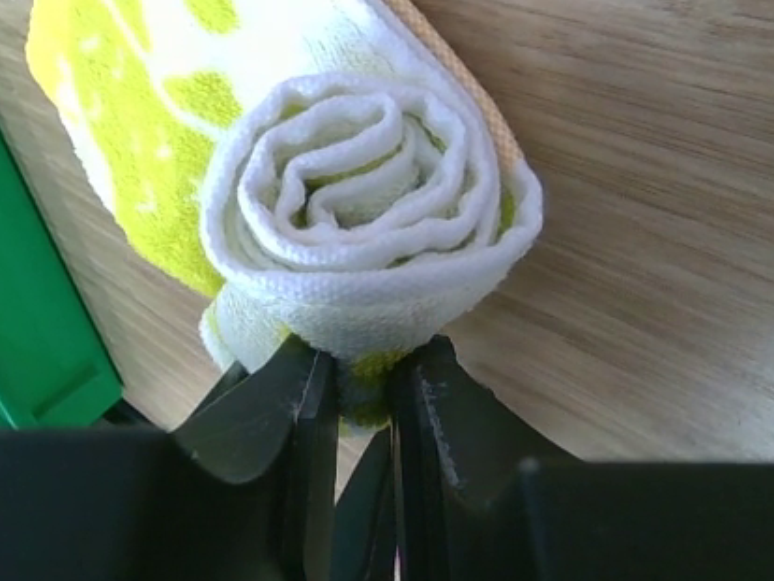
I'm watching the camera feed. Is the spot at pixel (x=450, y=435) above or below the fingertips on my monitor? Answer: below
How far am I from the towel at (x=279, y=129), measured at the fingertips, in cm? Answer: roughly 5.1 cm
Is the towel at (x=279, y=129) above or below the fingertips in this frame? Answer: above
